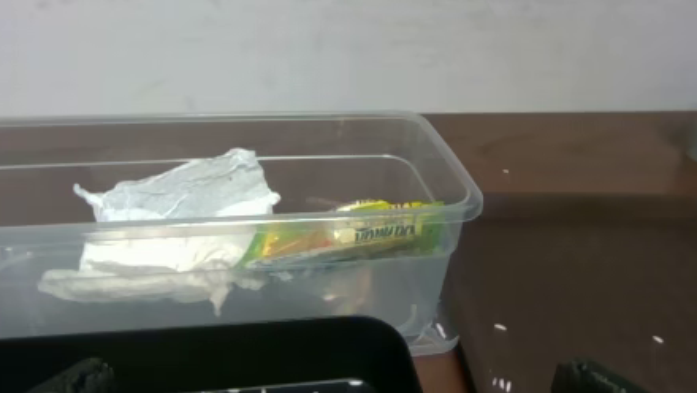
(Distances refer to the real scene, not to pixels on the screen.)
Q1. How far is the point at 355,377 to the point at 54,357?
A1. ~15.8 cm

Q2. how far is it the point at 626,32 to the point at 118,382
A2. ~65.3 cm

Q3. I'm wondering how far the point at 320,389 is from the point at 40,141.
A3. ~26.1 cm

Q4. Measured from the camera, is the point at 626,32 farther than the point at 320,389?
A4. Yep

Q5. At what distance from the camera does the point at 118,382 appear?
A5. ~26.4 cm

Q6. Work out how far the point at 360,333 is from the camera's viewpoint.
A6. ~27.8 cm

